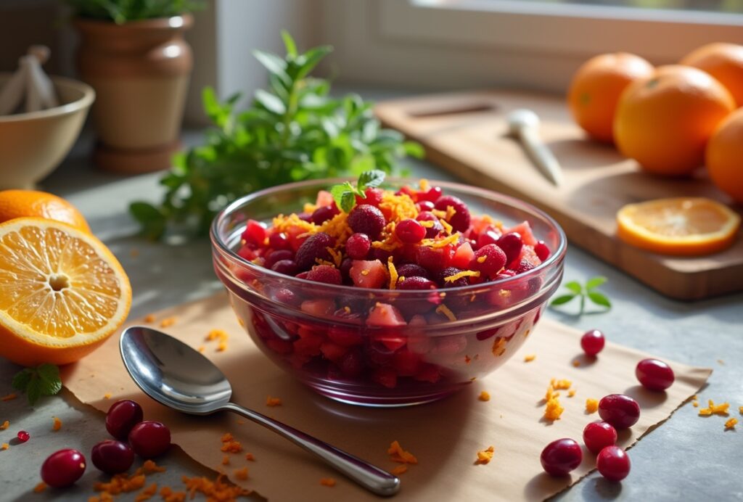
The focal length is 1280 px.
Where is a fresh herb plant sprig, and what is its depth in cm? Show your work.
Pixel: (273, 143)
Edges: (130, 206), (369, 103)
Size in pixels = √((369 − 130)² + (206 − 103)²) = 260 px
Real size ≈ 16.3 cm
Distance = focal length × real size ÷ size in pixels = 1280 × 16.3 ÷ 260 = 80.2 cm
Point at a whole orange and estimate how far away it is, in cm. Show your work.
Pixel: (670, 118)
Edges: (627, 155), (715, 80)
Size in pixels = √((715 − 627)² + (155 − 80)²) = 116 px
Real size ≈ 7.4 cm
Distance = focal length × real size ÷ size in pixels = 1280 × 7.4 ÷ 116 = 81.7 cm
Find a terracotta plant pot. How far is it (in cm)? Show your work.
Pixel: (136, 88)
Edges: (135, 22), (138, 171)
Size in pixels = √((138 − 135)² + (171 − 22)²) = 149 px
Real size ≈ 10.5 cm
Distance = focal length × real size ÷ size in pixels = 1280 × 10.5 ÷ 149 = 90.2 cm
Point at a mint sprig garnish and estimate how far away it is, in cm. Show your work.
Pixel: (359, 189)
Edges: (335, 202), (383, 171)
Size in pixels = √((383 − 335)² + (202 − 171)²) = 57 px
Real size ≈ 2.8 cm
Distance = focal length × real size ÷ size in pixels = 1280 × 2.8 ÷ 57 = 62.9 cm
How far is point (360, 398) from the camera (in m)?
0.62
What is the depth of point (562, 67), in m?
1.05
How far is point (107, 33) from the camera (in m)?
0.87
